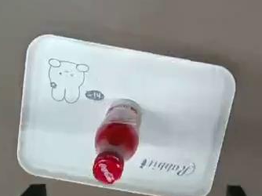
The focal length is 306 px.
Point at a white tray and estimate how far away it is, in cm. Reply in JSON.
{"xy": [63, 158], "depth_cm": 48.1}
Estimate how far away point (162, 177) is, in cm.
48.8
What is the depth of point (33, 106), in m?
0.463
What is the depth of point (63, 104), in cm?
46.3
